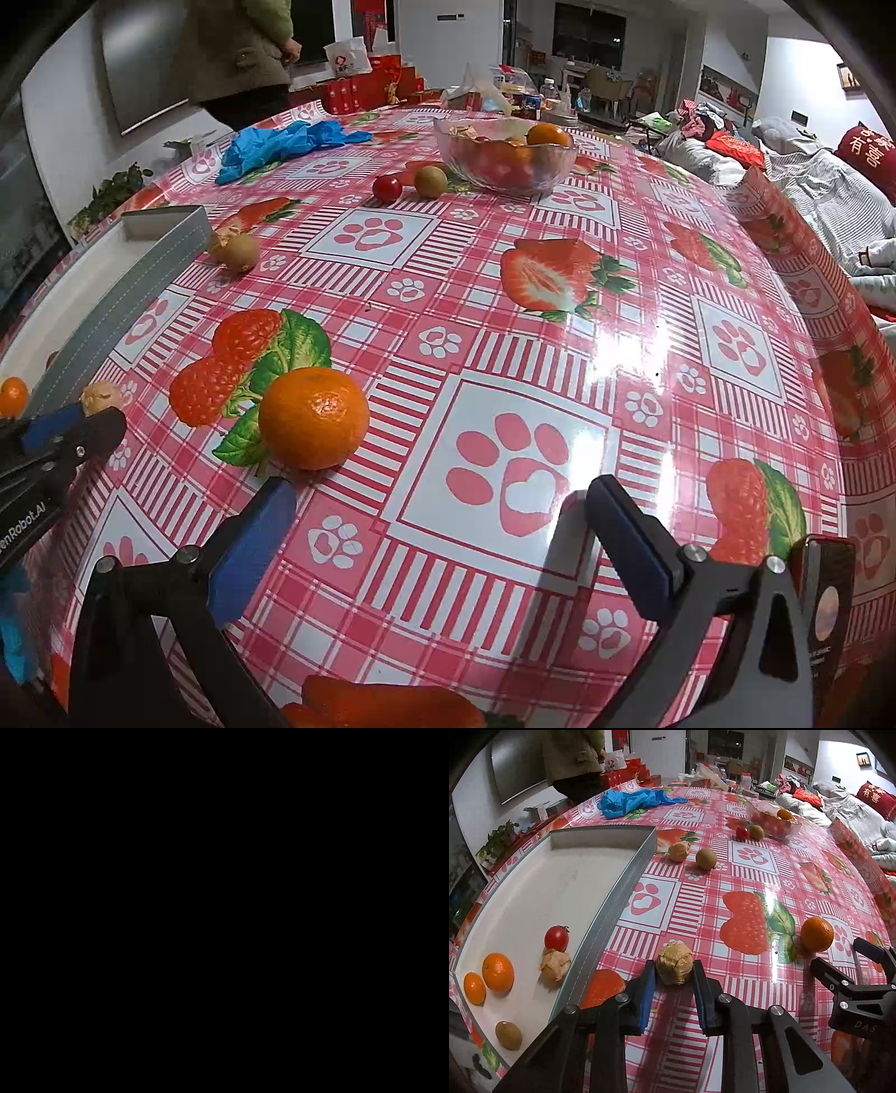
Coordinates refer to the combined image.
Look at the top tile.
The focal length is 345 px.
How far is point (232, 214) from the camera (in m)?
0.256
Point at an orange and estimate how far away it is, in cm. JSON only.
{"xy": [313, 418], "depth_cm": 9.8}
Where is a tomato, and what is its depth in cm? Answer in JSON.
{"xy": [387, 188], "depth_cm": 22.5}
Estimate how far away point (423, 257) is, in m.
0.191
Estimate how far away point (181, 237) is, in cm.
18.8
